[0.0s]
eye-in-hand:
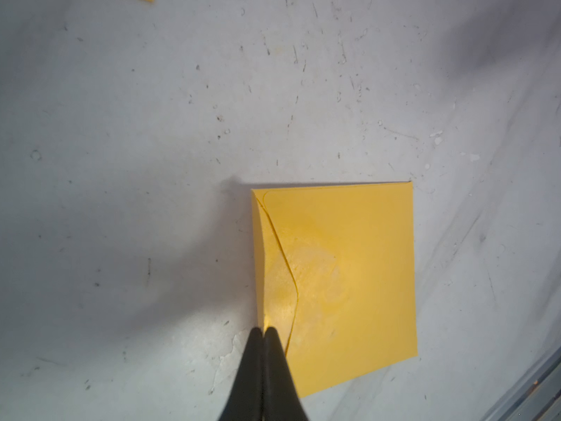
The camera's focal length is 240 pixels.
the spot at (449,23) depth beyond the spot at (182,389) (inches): 1.5
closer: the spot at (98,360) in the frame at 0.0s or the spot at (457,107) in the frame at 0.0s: spot at (98,360) in the frame at 0.0s
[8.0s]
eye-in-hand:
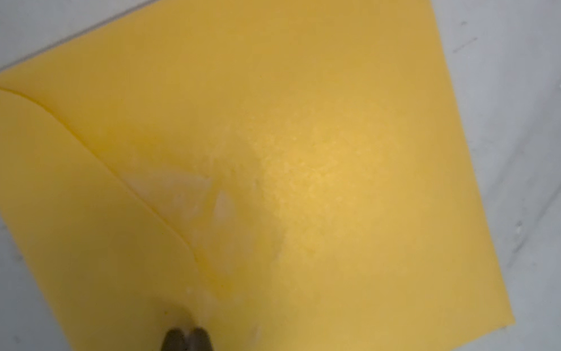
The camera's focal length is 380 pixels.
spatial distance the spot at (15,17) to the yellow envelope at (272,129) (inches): 2.5
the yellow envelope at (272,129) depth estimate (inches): 3.6
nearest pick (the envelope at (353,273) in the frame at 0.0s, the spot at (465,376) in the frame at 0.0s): envelope at (353,273) in the frame at 0.0s
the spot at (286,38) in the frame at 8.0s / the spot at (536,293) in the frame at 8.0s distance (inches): 3.9
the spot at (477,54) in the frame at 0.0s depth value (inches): 6.8
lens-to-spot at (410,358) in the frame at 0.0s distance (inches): 6.8
